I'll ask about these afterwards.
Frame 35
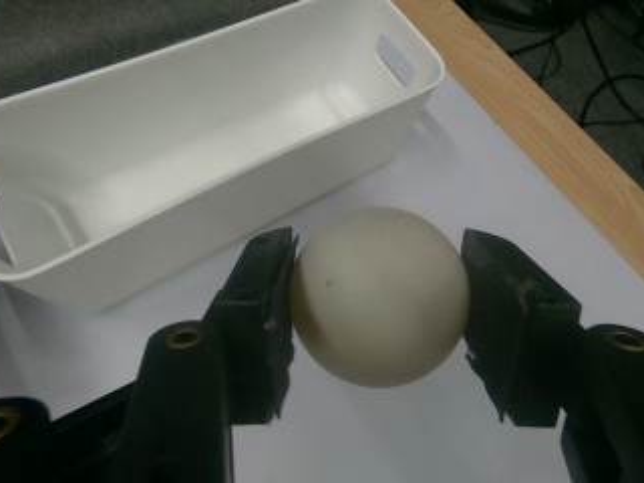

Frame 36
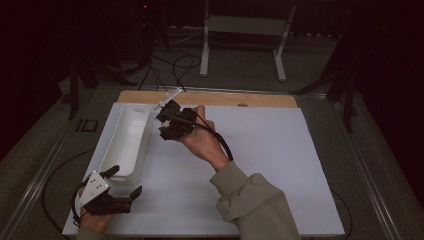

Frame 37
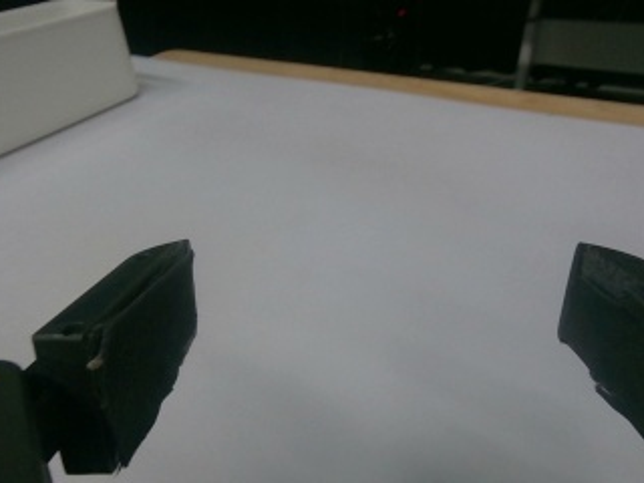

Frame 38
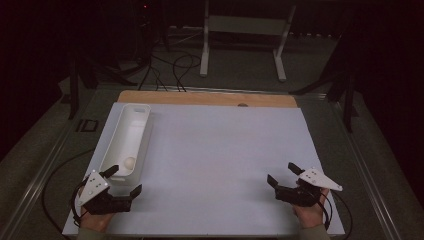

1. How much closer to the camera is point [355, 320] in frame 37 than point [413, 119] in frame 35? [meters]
0.081 m
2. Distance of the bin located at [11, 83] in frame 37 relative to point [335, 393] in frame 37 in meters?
~0.399 m
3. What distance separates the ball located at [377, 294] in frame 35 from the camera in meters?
~0.080 m
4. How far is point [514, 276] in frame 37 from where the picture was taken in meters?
~0.232 m
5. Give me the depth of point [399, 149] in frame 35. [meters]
~0.366 m
